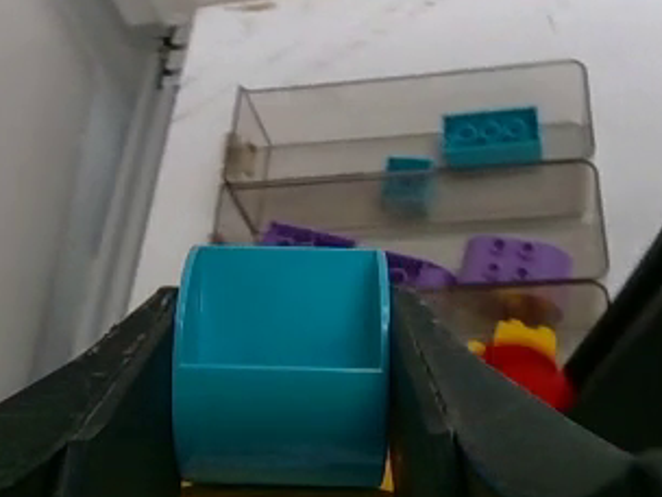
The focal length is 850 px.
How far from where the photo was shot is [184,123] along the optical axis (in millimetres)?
659

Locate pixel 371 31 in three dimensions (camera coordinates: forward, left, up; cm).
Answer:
(66.6, -3.1, 17.1)

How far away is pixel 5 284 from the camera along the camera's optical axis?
0.613 meters

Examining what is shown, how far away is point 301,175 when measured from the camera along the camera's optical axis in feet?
1.987

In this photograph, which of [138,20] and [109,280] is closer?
[109,280]

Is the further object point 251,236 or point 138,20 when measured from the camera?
point 138,20

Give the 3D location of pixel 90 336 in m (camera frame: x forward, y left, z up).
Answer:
(0.597, 0.169, -0.061)

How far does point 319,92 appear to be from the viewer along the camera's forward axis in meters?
0.634

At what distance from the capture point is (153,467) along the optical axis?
0.111 meters

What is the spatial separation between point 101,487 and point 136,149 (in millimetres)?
612

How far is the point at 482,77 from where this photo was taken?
60.9 centimetres

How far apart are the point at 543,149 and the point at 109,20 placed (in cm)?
42.5

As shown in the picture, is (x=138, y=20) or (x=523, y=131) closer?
(x=523, y=131)

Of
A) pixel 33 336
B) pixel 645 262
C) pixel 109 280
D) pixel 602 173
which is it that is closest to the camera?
pixel 645 262

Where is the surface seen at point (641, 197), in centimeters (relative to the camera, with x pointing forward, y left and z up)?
(53.5, -19.4, 3.3)

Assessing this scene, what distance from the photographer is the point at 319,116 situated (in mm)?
630

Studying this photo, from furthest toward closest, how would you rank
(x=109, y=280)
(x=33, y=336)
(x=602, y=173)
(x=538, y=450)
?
(x=33, y=336), (x=109, y=280), (x=602, y=173), (x=538, y=450)

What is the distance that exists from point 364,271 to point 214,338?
0.086ft

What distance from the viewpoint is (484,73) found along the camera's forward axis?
60.7 centimetres

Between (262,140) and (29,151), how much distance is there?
0.192 metres

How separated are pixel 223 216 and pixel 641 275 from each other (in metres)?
0.308

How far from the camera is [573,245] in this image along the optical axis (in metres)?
0.527

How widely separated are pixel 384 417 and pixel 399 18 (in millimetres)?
581
